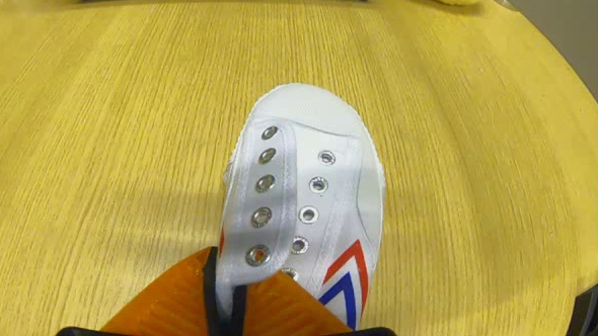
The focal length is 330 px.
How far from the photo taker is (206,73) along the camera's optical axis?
21.9cm

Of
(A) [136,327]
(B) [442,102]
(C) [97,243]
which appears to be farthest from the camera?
(B) [442,102]

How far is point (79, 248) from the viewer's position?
0.148 m

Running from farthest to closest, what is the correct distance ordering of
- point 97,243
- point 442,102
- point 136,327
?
1. point 442,102
2. point 97,243
3. point 136,327

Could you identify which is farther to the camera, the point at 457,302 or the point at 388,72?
the point at 388,72

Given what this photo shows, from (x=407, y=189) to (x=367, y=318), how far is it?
8.7cm

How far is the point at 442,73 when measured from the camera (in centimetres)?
25.3

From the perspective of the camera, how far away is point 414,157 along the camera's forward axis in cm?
20.7

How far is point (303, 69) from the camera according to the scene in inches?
9.13

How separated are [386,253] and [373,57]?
6.78 inches

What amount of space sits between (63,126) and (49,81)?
0.061 metres

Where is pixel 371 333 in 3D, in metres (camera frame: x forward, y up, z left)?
(0.080, -0.053, -0.022)

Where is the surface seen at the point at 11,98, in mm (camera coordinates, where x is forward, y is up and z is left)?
(185, 55, 224)

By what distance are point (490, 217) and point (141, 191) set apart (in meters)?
0.216

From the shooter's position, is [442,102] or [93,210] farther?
[442,102]

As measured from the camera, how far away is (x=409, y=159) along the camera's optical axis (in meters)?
0.205

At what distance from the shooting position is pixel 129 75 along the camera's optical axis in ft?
0.692

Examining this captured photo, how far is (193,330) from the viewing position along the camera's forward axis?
0.087 metres

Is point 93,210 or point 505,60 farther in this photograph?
point 505,60

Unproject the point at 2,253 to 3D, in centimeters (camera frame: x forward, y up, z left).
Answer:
(13.4, -7.0, 16.8)

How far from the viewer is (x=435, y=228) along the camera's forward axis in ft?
0.601

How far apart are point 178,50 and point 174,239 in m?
0.164

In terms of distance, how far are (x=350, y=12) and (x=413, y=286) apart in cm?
26.6
